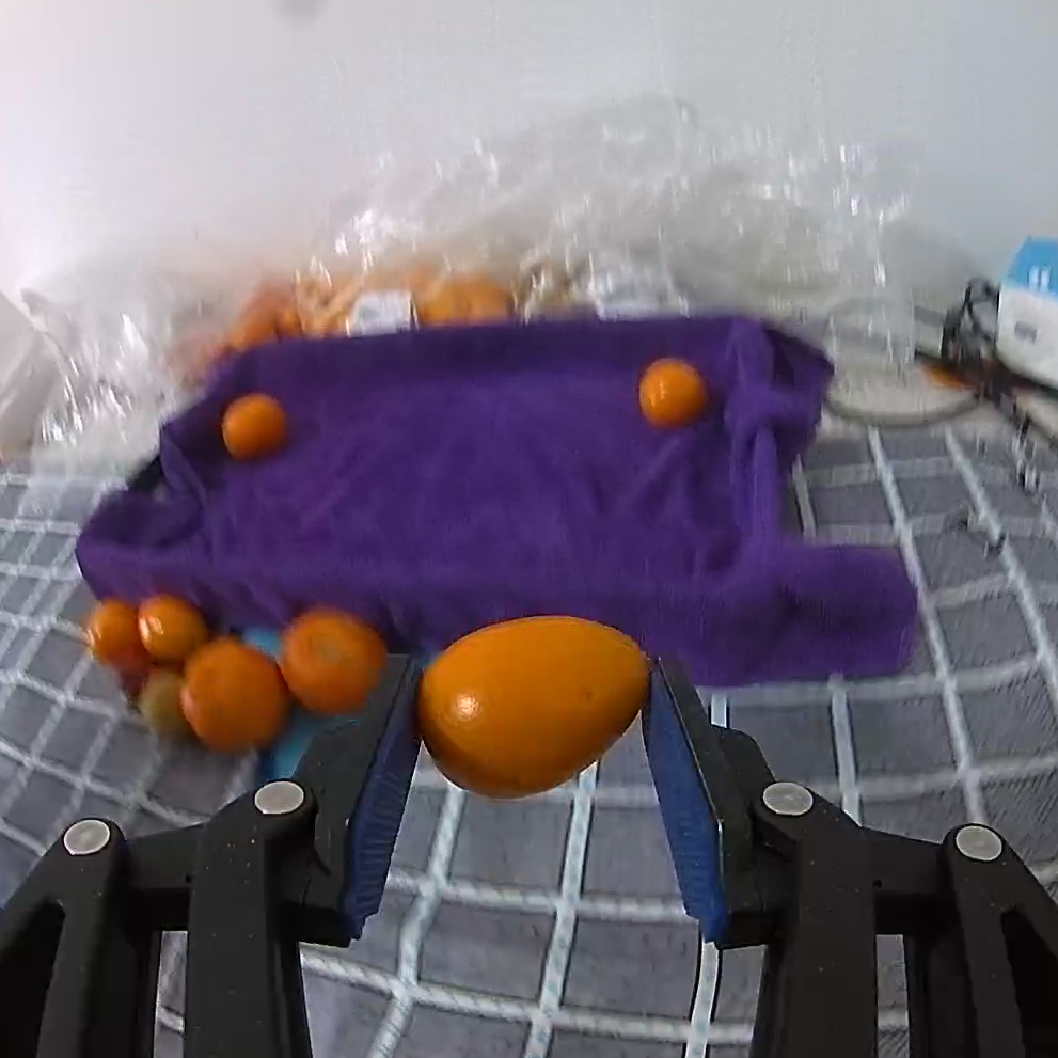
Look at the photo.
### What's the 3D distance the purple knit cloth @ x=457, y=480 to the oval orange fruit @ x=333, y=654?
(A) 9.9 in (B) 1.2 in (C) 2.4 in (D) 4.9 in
D

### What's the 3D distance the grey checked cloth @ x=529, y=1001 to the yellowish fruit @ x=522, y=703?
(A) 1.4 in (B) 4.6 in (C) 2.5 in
B

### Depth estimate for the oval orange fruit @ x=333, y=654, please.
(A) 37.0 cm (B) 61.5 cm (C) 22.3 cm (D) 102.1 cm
C

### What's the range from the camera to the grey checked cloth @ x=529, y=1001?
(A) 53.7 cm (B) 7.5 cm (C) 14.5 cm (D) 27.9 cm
C

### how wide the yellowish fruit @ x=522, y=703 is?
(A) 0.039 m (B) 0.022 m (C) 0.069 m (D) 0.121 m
A

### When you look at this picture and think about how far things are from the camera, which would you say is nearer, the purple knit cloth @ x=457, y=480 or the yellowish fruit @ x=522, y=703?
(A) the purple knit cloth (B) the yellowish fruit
B

